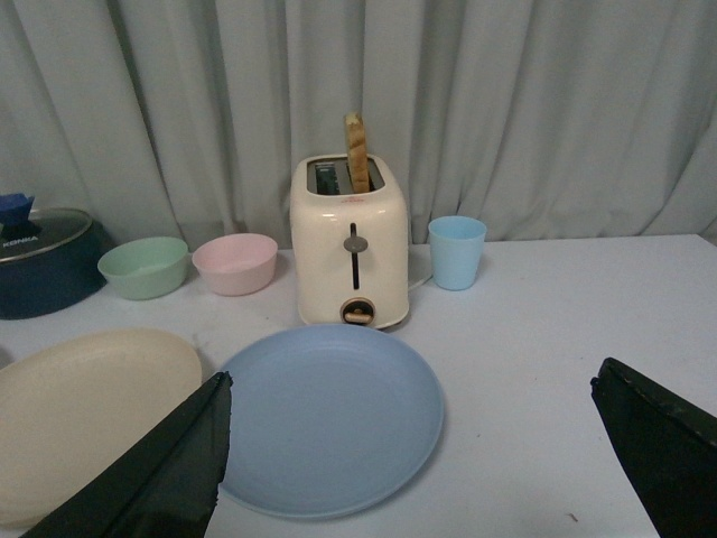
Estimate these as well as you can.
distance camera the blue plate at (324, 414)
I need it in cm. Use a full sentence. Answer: The distance between the lens and the blue plate at (324, 414) is 42.9 centimeters.
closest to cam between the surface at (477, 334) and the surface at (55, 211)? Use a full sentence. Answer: Of the surface at (55, 211) and the surface at (477, 334), the one nearer the lens is the surface at (477, 334).
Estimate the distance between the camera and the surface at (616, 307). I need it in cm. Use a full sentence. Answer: The camera sees the surface at (616, 307) at a depth of 58.0 centimeters.
